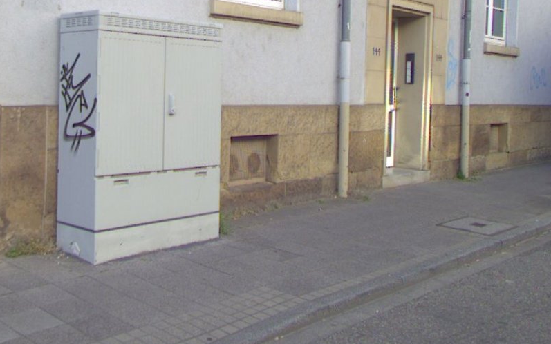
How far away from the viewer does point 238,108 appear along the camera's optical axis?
7019 millimetres

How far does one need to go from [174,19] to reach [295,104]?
259 centimetres

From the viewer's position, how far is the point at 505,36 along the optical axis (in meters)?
13.2

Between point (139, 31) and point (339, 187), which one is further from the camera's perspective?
point (339, 187)

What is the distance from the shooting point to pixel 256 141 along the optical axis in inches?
300

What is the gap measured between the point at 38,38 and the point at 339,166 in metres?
4.48

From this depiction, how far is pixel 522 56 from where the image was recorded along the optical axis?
13311mm

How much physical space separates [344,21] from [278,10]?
1.40 meters

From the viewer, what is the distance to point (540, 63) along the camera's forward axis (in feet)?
46.4

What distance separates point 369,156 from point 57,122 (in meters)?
4.91

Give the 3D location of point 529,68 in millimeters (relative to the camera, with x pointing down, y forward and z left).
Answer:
(-1897, 13591, -4620)

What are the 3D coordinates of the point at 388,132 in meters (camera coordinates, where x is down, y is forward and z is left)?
(-0.53, 9.60, -1.49)

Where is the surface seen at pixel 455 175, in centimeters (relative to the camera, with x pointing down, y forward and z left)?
(3, 1105, -265)

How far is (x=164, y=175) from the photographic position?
5564mm

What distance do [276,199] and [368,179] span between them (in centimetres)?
201

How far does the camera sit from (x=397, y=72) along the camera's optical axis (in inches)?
418

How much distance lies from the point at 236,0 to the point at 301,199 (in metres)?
2.40

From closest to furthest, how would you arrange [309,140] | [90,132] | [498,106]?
[90,132] < [309,140] < [498,106]

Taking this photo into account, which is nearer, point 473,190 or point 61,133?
point 61,133

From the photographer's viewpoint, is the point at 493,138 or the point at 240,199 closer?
the point at 240,199

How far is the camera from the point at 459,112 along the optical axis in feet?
37.0

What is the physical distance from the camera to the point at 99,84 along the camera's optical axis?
492cm

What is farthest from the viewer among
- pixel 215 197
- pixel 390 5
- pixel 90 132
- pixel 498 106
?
pixel 498 106
